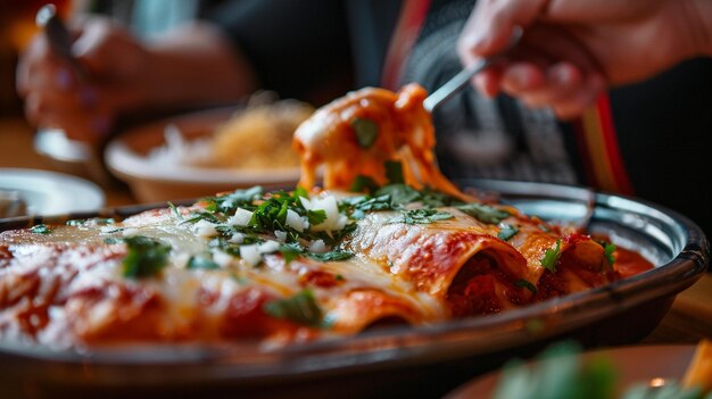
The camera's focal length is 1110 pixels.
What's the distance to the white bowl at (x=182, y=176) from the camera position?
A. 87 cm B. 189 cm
A
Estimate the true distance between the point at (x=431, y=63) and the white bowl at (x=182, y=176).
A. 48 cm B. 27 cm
B
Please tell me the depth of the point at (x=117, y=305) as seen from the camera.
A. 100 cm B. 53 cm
B
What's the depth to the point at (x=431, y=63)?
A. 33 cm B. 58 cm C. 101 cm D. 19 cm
C
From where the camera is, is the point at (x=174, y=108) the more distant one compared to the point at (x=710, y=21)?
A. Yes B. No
A
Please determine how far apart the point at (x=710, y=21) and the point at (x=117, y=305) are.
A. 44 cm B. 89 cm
A
